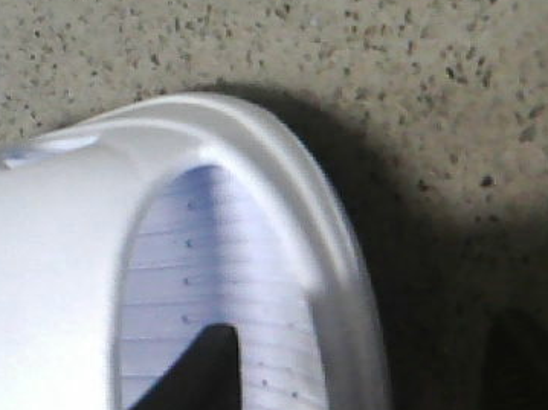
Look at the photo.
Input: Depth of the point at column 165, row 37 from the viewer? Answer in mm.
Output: 196 mm
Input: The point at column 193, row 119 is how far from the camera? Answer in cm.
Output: 15.7 cm
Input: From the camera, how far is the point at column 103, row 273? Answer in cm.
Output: 14.3 cm
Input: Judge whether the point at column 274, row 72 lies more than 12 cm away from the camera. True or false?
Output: True
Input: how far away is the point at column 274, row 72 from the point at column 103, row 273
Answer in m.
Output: 0.059 m
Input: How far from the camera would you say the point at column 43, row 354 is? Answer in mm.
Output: 149 mm
